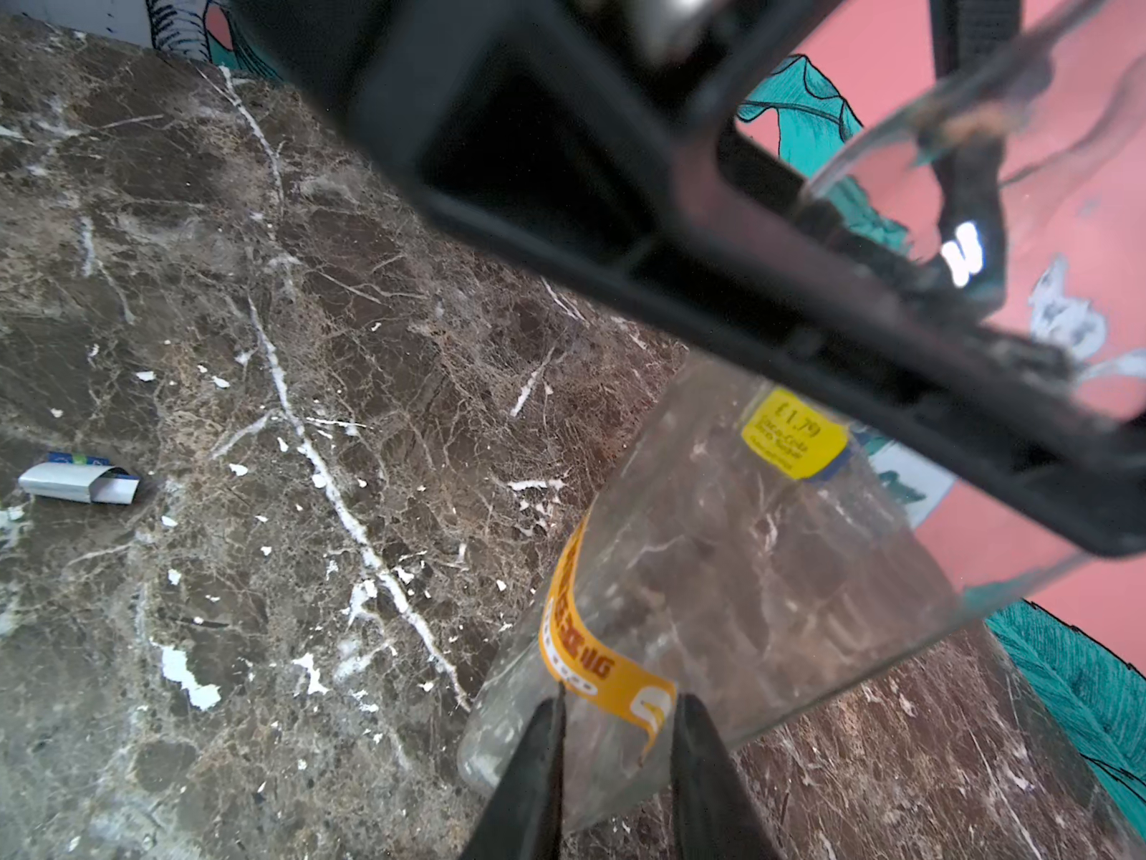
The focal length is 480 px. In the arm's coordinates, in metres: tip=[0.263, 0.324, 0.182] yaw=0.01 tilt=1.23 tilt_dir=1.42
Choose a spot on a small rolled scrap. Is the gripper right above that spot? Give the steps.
Small rolled scrap: at (78, 479)
Spot straight below the gripper: (453, 818)
Offset right in the image ≈ -0.181 m
Offset up in the image ≈ 0.095 m
Image right, in the arm's axes = (cos(yaw), sin(yaw)) = (cos(0.01), sin(0.01)) = (1.000, 0.010)
Image up, in the arm's axes = (-sin(yaw), cos(yaw)) = (-0.010, 1.000)
Move = offset right × image right + offset up × image up = -0.181 × (1.000, 0.010) + 0.095 × (-0.010, 1.000) = (-0.182, 0.093) m
Target = tip + move = (0.263, 0.324) + (-0.182, 0.093) = (0.081, 0.417) m
Length of the move = √((-0.182)² + 0.093²) = 0.204 m
Lined up (within 0.02 m)? 0.204 ≥ 0.02, so no
